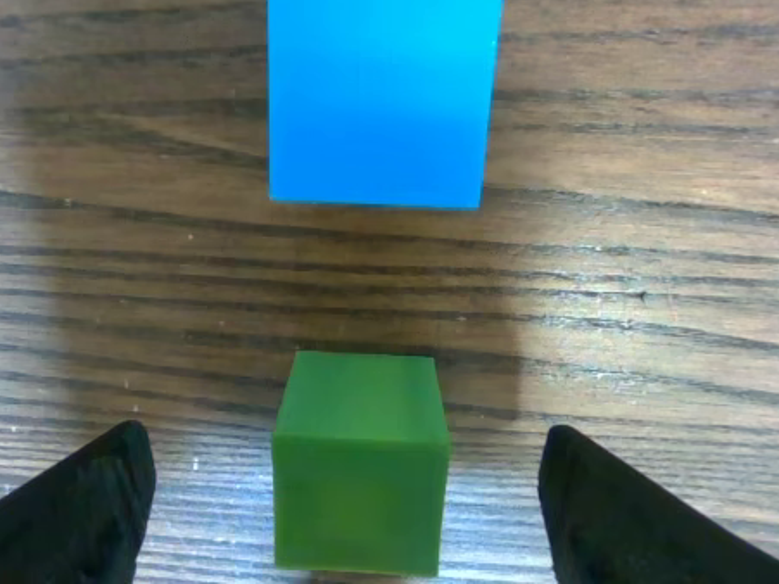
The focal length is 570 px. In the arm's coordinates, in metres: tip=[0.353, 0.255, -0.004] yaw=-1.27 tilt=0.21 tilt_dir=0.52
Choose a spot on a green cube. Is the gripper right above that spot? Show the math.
Green cube: pixel (361, 455)
Where the gripper would land: (344, 452)
Gap right in the image: about 0.003 m
Gap up in the image: about 0.011 m
Image right, in the arm's axes = (cos(yaw), sin(yaw)) = (cos(-1.27), sin(-1.27)) = (0.296, -0.955)
Image up, in the arm's axes = (-sin(yaw), cos(yaw)) = (0.955, 0.296)
Move = gap right * image right + gap up * image up = 0.003 * (0.296, -0.955) + 0.011 * (0.955, 0.296) = (0.011, 0.000) m
Target = tip + move = (0.353, 0.255) + (0.011, 0.000) = (0.364, 0.255) m
Distance to move = sqrt(0.011^2 + 0.000^2) = 0.011 m
Lined up (within 0.02 m)? 0.011 < 0.02, so yes
